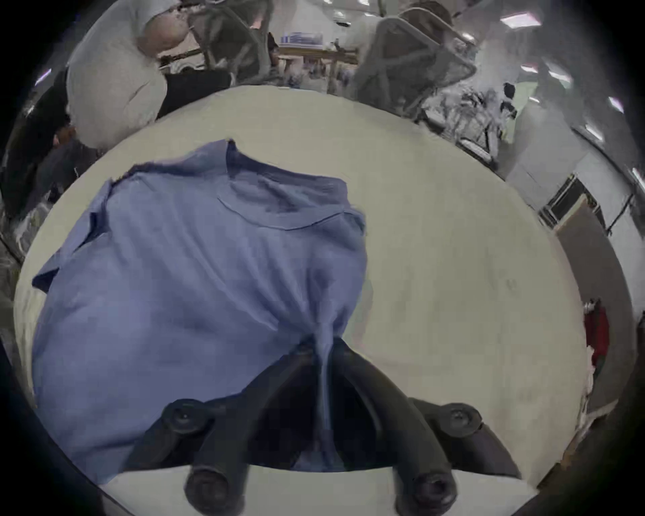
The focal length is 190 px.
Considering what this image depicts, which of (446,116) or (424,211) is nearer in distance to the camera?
(424,211)

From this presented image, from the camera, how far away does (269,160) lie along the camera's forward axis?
0.785 feet

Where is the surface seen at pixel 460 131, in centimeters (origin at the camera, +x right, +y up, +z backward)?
(242.6, 225.5, -229.9)

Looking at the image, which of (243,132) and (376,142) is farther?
(376,142)

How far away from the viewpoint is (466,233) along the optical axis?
239mm

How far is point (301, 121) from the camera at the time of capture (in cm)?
34.9

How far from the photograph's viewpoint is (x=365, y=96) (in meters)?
0.715

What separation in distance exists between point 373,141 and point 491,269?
12.83 inches

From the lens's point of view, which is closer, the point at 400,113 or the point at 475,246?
the point at 475,246

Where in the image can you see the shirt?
(181, 271)

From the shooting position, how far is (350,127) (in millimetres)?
372

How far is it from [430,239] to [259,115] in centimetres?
43.9

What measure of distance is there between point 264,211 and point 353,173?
152 millimetres

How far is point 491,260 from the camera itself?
0.221 meters

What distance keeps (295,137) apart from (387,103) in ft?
2.528

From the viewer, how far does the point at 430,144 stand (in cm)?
46.7

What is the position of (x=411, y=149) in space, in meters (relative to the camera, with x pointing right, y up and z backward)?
(0.210, 0.259, -0.377)

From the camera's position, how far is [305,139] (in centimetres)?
29.4
